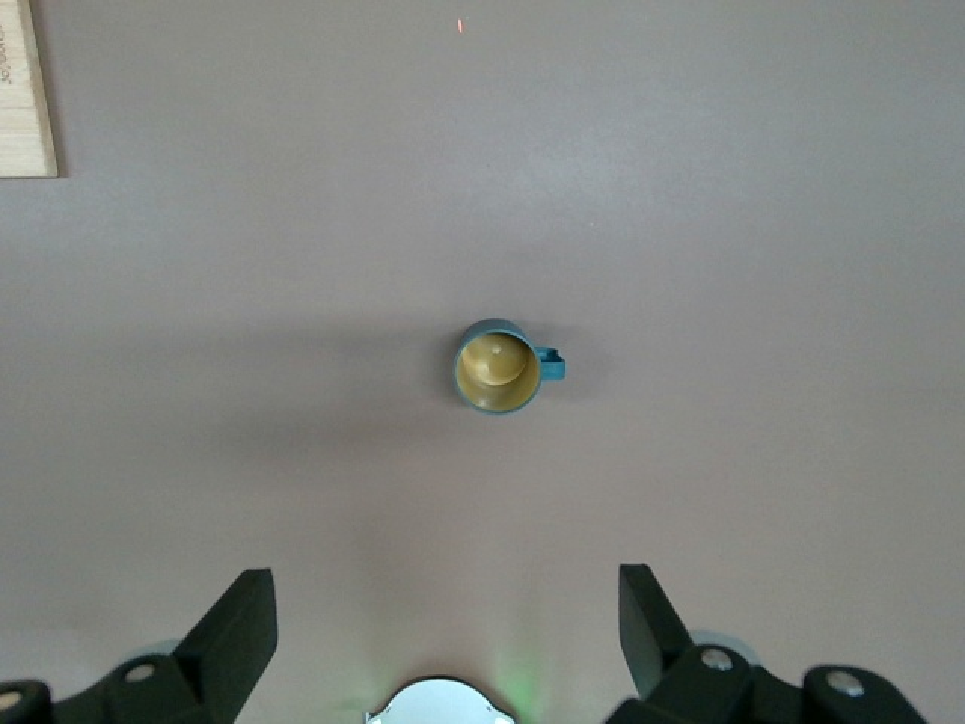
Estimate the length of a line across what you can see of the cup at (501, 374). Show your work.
True size ≈ 9.4 cm
Opposite edges: (479, 411), (525, 336)
Size in the image = √((525 − 479)² + (411 − 336)²) = 88 px
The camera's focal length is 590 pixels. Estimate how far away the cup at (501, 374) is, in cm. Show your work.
Distance from the camera = focal length × true size / size in the image = 590 × 9.4 / 88 = 63.0 cm
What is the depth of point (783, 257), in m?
0.610
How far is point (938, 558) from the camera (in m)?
0.686
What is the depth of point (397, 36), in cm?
56.6
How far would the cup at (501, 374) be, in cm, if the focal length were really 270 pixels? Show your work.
Distance from the camera = focal length × true size / size in the image = 270 × 9.4 / 88 = 28.8 cm
